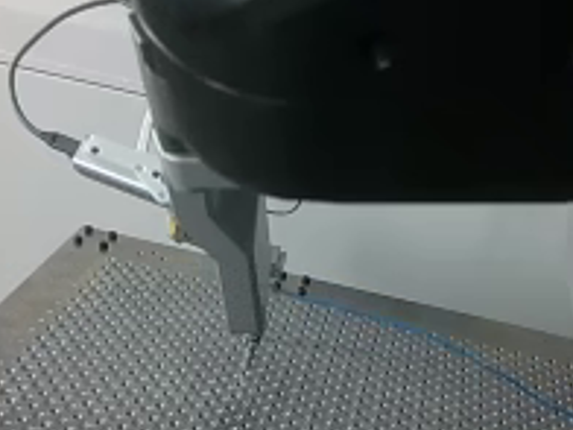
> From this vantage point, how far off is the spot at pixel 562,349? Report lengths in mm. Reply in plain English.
The z-distance from the camera to the spot at pixel 562,349 is 1008 mm.
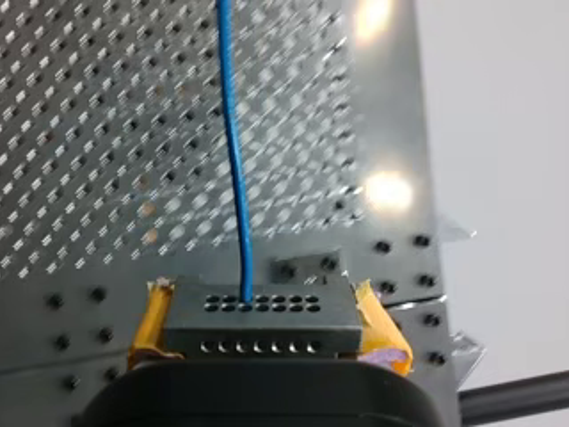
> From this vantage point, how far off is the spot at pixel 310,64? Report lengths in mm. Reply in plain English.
The z-distance from the camera to the spot at pixel 310,64 is 387 mm.
